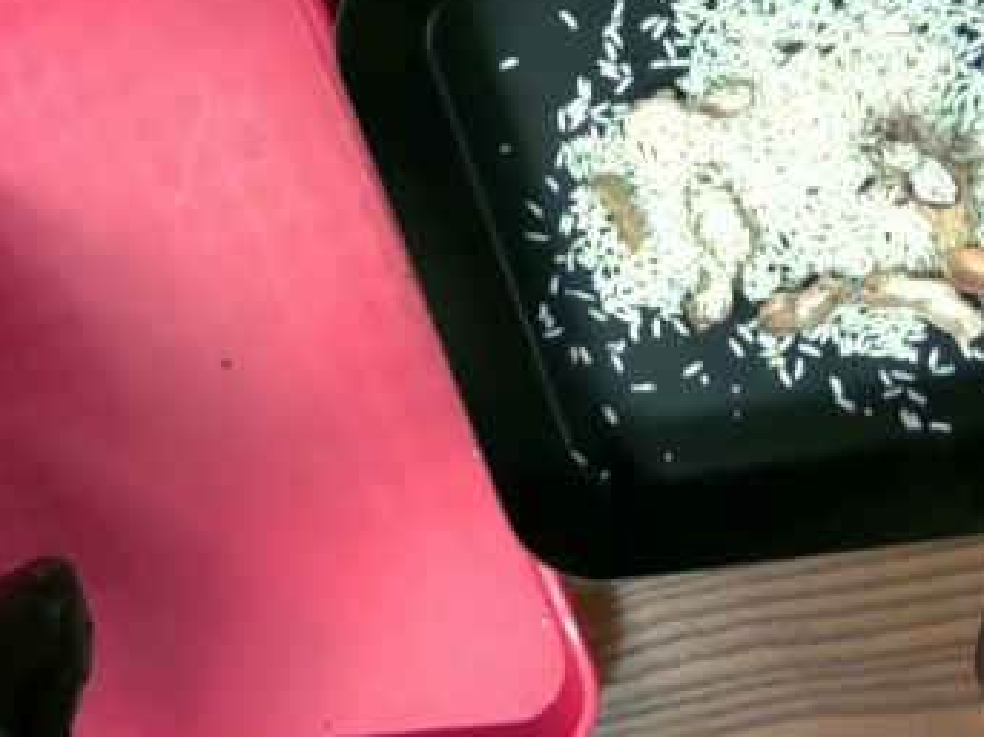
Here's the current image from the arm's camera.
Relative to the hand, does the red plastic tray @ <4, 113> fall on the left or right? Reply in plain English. From the hand's current position, the red plastic tray @ <4, 113> is to the left.
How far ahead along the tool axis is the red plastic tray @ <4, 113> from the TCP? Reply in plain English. Ignoring sideways offset, the red plastic tray @ <4, 113> is ahead of the fingertips along the gripper's axis by 25.5 centimetres.
